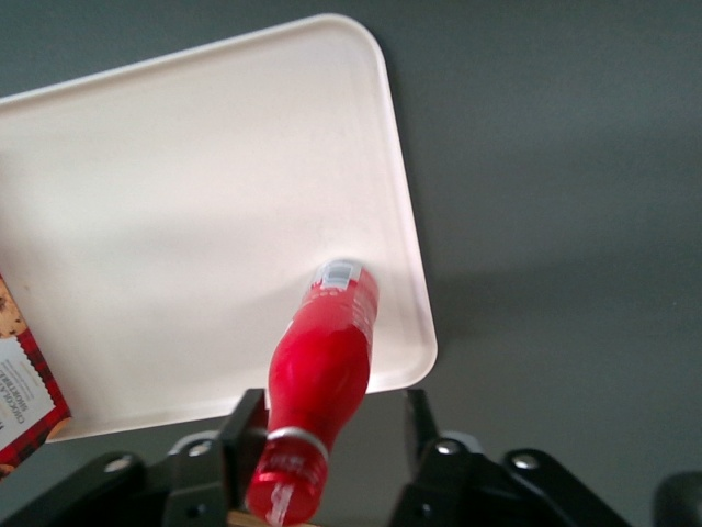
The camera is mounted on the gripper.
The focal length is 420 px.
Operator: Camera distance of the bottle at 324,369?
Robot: 17.5 centimeters
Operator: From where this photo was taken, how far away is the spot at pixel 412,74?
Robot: 27.1 centimeters
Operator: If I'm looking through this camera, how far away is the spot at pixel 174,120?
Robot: 28.4 centimeters
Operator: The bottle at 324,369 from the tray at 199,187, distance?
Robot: 18.5 centimeters
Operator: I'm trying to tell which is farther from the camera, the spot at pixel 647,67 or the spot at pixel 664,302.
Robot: the spot at pixel 664,302
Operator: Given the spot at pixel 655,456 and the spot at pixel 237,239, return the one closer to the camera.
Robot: the spot at pixel 237,239
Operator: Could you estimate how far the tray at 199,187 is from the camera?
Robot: 29.7 centimeters
